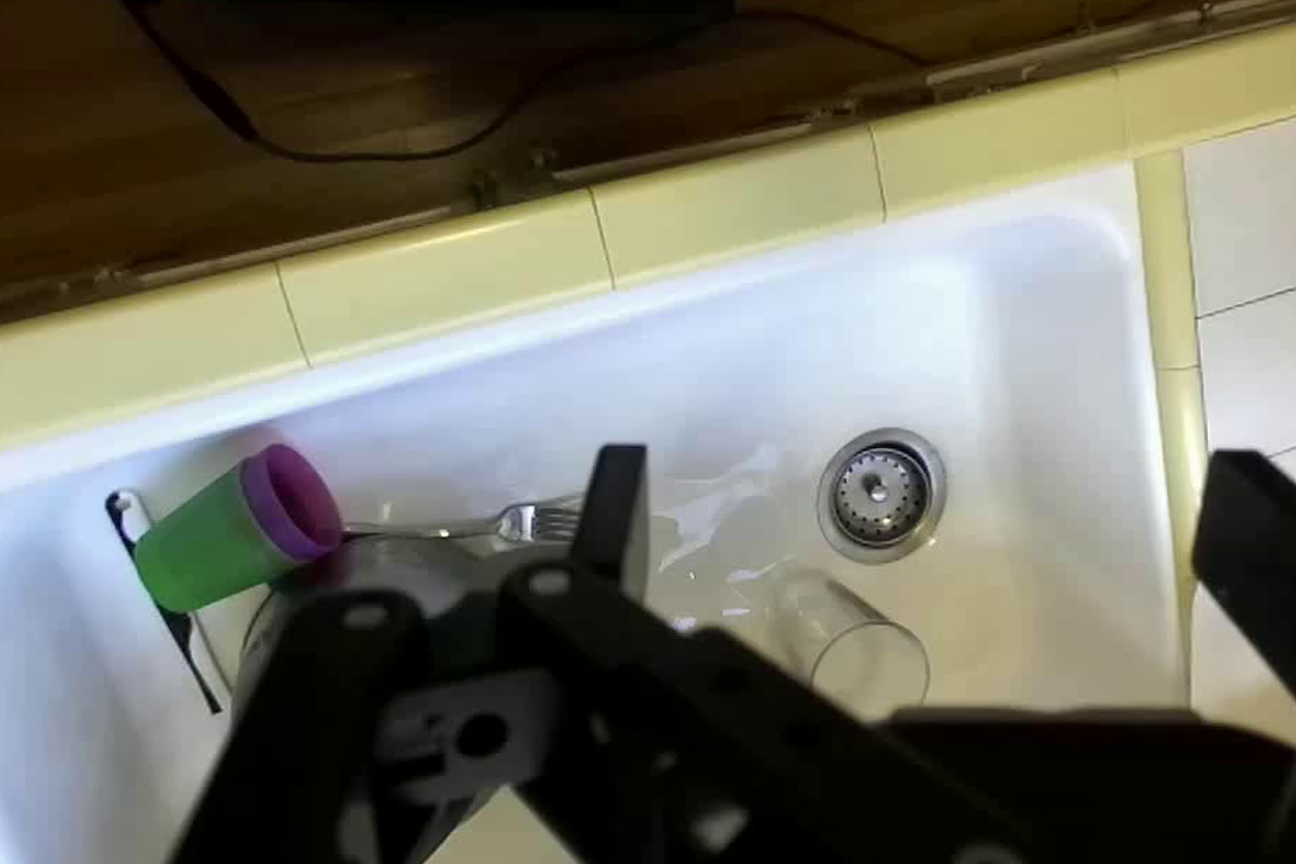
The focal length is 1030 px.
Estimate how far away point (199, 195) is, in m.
1.337
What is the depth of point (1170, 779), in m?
0.088
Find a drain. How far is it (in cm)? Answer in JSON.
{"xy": [883, 472], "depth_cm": 81.3}
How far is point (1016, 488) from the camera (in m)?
0.835
